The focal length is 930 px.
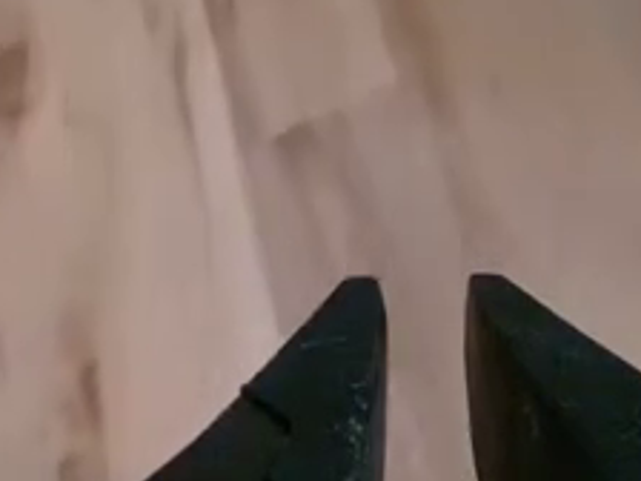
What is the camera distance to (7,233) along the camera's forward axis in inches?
9.75

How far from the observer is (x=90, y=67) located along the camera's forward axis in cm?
26.2

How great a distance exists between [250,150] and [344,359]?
0.150 m

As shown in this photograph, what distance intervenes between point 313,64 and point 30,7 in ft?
0.349

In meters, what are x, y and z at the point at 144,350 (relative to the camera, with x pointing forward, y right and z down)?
(0.215, -0.040, 0.025)

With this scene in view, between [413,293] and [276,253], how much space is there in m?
0.035

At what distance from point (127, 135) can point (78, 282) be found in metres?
0.041

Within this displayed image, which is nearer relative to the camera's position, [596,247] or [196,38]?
[596,247]

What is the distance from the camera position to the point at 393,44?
0.738 ft

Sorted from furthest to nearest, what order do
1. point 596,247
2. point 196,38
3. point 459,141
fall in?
point 196,38
point 459,141
point 596,247

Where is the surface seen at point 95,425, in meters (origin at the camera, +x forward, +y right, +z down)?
(0.212, -0.050, 0.041)

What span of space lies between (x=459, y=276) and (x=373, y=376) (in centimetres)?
11.6

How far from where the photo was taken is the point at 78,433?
213mm

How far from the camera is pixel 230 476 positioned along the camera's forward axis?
0.063 m

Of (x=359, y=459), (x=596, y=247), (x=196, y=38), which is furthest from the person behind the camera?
(x=196, y=38)

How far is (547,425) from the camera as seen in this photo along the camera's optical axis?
0.075m

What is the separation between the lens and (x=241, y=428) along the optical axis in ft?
0.232

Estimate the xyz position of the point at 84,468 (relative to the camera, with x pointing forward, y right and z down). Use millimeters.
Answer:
(208, -51, 49)

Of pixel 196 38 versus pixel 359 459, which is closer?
pixel 359 459

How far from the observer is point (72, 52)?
0.878 feet

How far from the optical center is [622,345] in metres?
0.175
